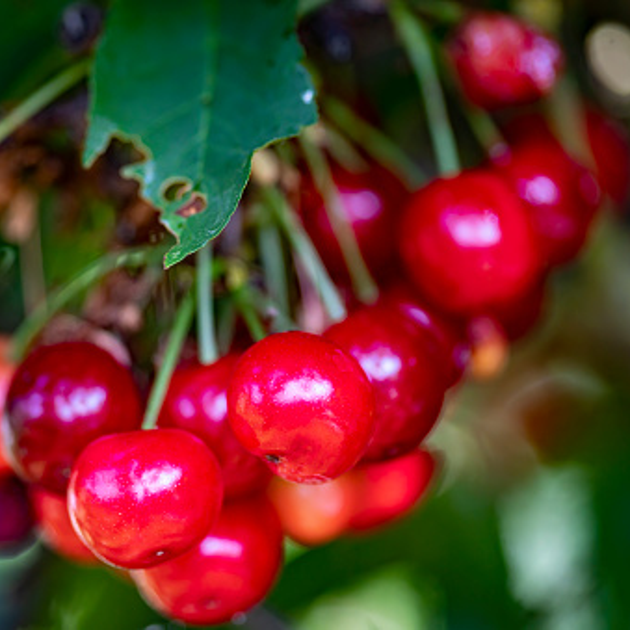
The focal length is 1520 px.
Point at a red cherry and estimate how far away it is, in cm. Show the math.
Pixel: (394, 376)
Edge pixels: (372, 307), (417, 445)
Size in pixels = √((417 - 372)² + (445 - 307)²) = 145 px
True size ≈ 1.9 cm
Distance = focal length × true size / size in pixels = 1520 × 1.9 / 145 = 19.9 cm
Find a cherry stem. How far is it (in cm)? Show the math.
Pixel: (339, 220)
Edge pixels: (305, 134), (370, 301)
Size in pixels = √((370 - 305)² + (301 - 134)²) = 179 px
True size ≈ 2.7 cm
Distance = focal length × true size / size in pixels = 1520 × 2.7 / 179 = 22.9 cm
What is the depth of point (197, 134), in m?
0.196
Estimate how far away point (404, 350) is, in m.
0.198
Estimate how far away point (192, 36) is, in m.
0.210
